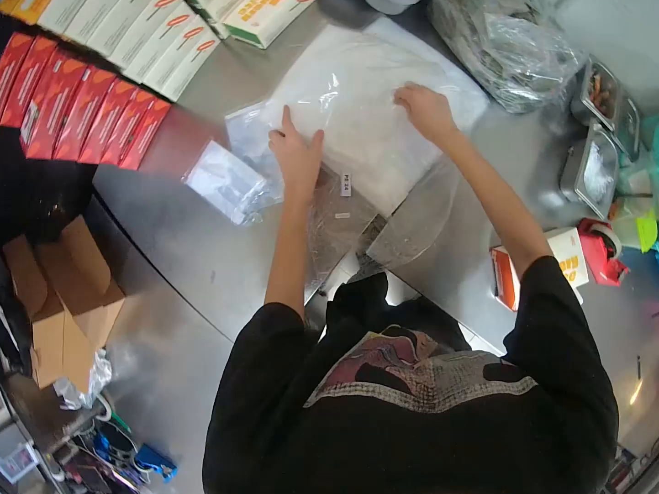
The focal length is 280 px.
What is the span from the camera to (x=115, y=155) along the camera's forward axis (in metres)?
0.454

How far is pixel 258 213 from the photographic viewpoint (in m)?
0.504

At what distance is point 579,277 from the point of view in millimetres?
364

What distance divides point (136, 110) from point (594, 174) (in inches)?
35.68

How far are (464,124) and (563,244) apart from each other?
284 mm

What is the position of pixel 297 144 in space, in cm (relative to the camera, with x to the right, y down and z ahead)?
(-5.2, -15.8, 41.4)

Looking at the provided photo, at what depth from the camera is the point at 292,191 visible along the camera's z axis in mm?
403

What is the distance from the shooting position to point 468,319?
49.2 centimetres

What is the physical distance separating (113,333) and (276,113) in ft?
2.451

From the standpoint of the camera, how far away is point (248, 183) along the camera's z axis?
494mm

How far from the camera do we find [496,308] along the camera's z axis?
1.518 feet

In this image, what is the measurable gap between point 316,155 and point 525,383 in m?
0.407

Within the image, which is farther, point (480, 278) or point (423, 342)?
point (480, 278)

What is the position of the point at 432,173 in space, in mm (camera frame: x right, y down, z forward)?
(176, -127, 450)

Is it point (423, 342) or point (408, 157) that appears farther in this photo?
point (408, 157)

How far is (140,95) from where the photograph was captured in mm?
407

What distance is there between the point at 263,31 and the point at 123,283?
0.665 m

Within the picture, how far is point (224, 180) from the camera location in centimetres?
49.3

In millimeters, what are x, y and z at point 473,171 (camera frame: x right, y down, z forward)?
(188, -100, 328)

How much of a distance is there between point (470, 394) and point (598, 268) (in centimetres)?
49.9
